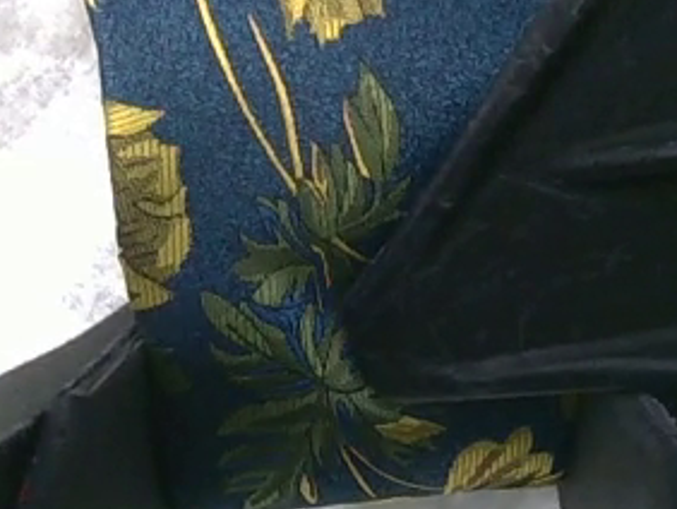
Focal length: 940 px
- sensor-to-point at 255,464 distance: 4.6in
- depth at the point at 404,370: 4.1in
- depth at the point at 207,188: 4.2in
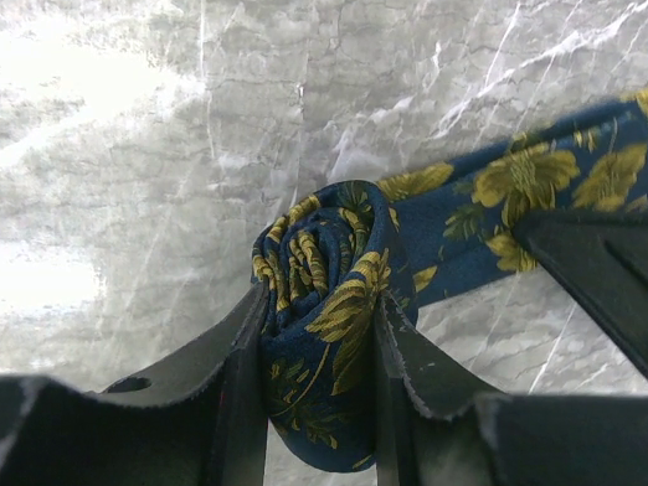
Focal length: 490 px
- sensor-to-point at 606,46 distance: 8.2in
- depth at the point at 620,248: 6.8in
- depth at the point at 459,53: 7.6in
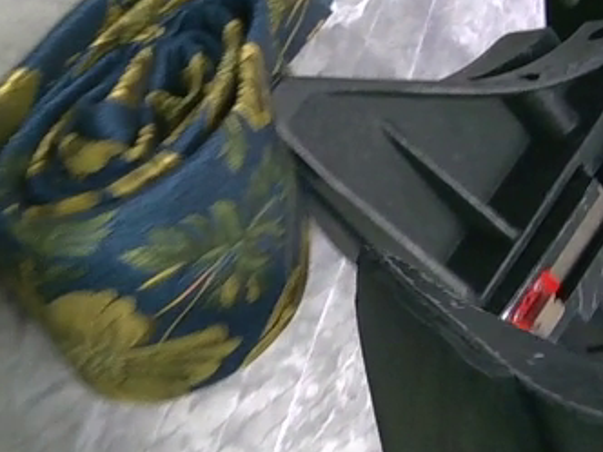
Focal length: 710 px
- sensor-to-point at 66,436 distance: 7.0in
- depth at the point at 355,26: 10.8in
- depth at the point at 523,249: 7.8in
